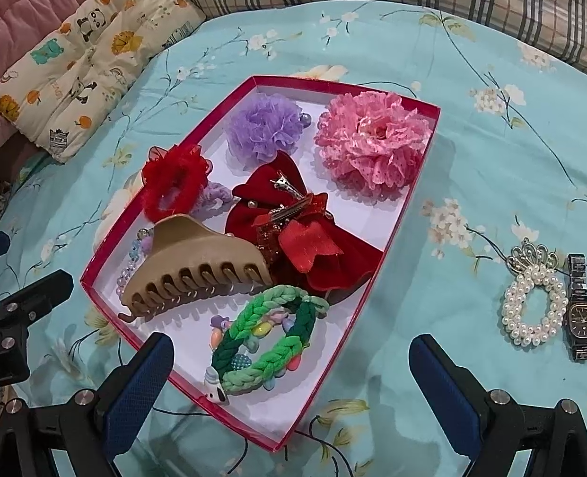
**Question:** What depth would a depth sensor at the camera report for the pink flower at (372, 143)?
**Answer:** 0.197 m

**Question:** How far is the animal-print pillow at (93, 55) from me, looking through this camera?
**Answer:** 0.388 m

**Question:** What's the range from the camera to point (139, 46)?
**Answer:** 0.421 m

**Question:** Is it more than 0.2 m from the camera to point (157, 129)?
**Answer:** Yes

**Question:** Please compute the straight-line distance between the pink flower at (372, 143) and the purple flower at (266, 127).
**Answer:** 0.096 m

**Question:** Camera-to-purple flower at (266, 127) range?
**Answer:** 0.240 m

